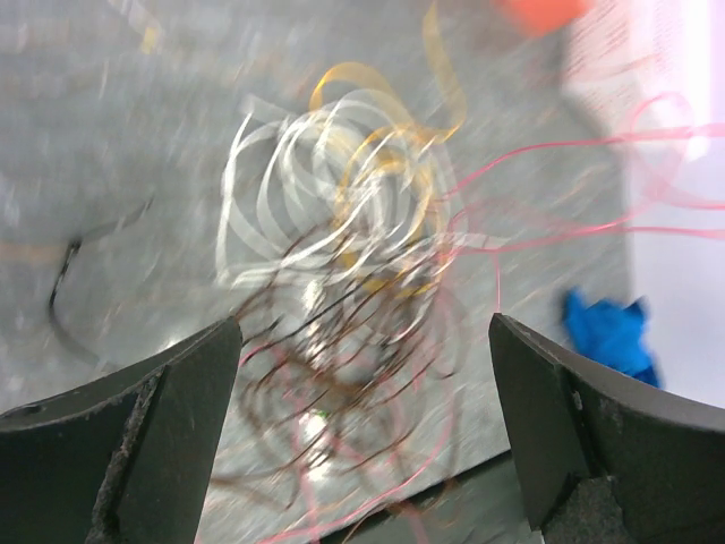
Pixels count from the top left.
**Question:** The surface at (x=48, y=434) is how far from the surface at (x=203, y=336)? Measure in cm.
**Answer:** about 6.2 centimetres

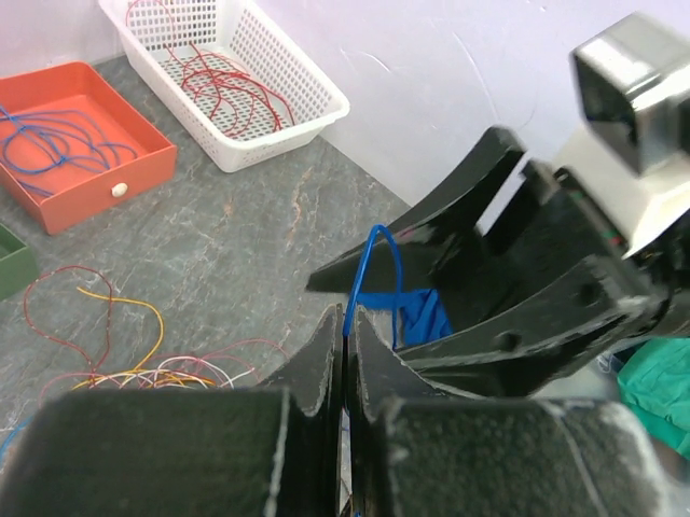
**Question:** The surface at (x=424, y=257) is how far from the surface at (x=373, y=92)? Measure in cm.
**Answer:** about 60.5 centimetres

